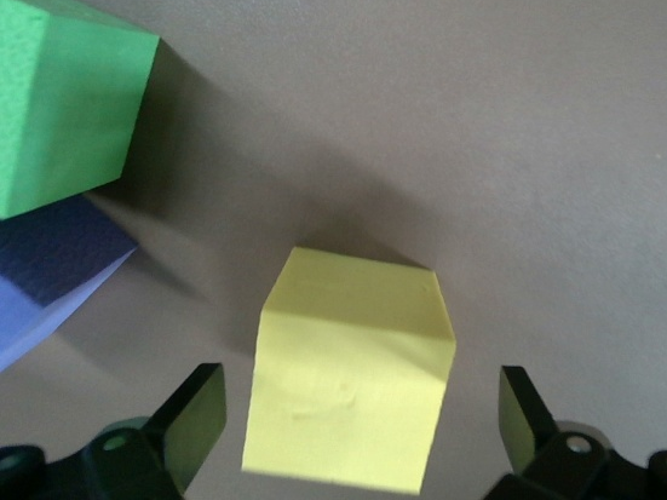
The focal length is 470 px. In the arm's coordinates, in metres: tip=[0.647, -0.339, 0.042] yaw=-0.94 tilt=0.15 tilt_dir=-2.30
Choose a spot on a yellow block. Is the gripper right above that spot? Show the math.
Yellow block: pixel (356, 348)
Spot straight below the gripper: (361, 392)
Gap right in the image ≈ 0.000 m
Gap up in the image ≈ 0.024 m
Image right, in the arm's axes = (cos(yaw), sin(yaw)) = (cos(-0.94), sin(-0.94)) = (0.590, -0.808)
Image up, in the arm's axes = (-sin(yaw), cos(yaw)) = (0.808, 0.590)
Move = gap right * image right + gap up * image up = 0.000 * (0.590, -0.808) + 0.024 * (0.808, 0.590) = (0.019, 0.014) m
New position = tip + move = (0.647, -0.339) + (0.019, 0.014) = (0.666, -0.325) m
Distance to move = sqrt(0.019^2 + 0.014^2) = 0.024 m
Lined up (within 0.02 m)? 0.024 >= 0.02, so no
